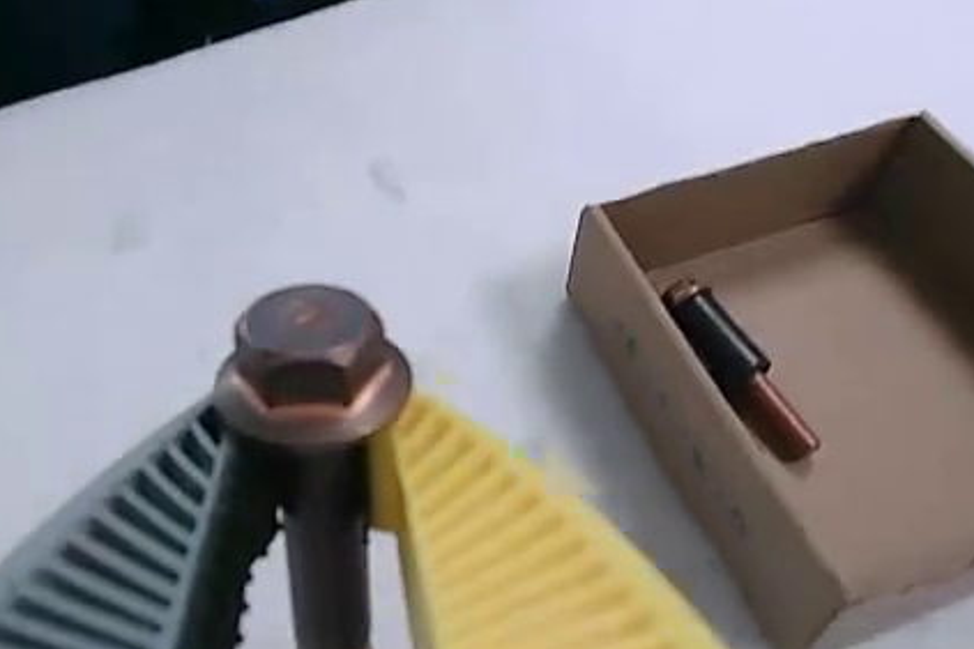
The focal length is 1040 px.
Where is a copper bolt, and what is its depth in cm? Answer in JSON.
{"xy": [312, 378], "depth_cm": 10.9}
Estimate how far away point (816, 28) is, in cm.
51.4
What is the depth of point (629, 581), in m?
0.09
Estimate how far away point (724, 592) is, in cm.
33.0
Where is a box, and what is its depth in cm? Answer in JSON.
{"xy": [917, 309], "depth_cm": 41.2}
